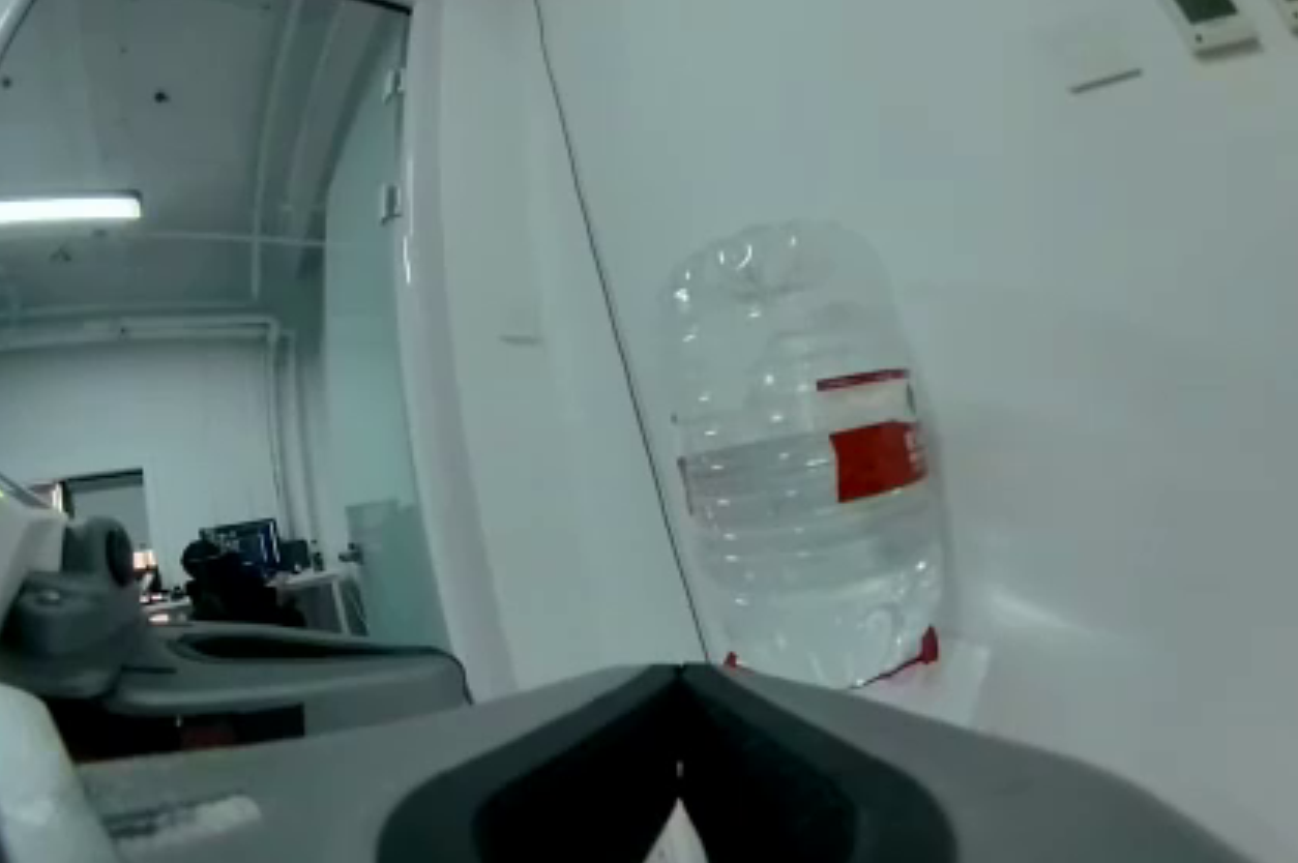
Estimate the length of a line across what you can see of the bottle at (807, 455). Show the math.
Actual size ≈ 22.6 cm
Edge pixels: (682, 480), (919, 434)
Size in pixels = √((919 − 682)² + (480 − 434)²) = 241 px
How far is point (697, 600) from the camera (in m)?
0.758
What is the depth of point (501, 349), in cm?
91.8
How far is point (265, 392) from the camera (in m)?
2.967
